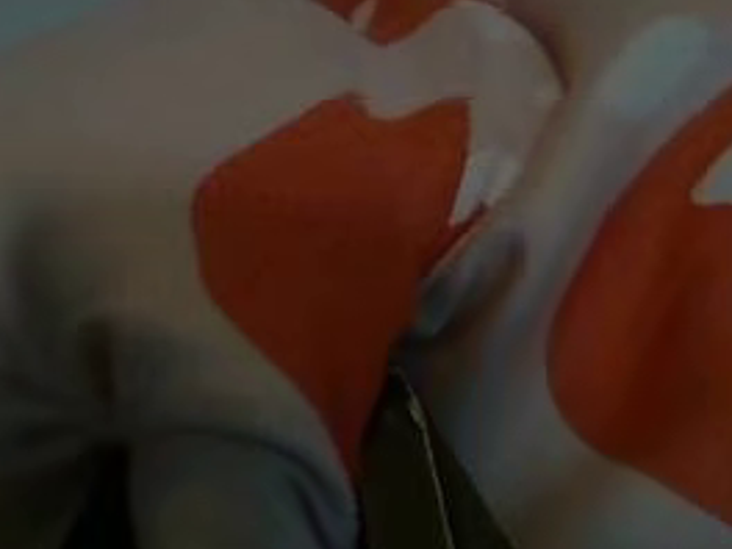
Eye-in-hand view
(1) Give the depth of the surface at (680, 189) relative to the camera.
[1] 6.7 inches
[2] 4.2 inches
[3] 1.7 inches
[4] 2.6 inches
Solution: 2
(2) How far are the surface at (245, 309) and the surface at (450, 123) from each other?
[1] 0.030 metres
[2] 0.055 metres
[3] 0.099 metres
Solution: 1
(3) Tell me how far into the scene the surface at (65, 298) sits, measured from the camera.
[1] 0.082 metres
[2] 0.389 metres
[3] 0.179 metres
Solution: 1
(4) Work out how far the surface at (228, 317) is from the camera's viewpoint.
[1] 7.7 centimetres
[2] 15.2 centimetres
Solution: 1
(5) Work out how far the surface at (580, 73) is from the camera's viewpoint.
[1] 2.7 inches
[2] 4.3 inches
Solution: 2
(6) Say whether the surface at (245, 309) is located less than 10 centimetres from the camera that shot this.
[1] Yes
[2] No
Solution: 1
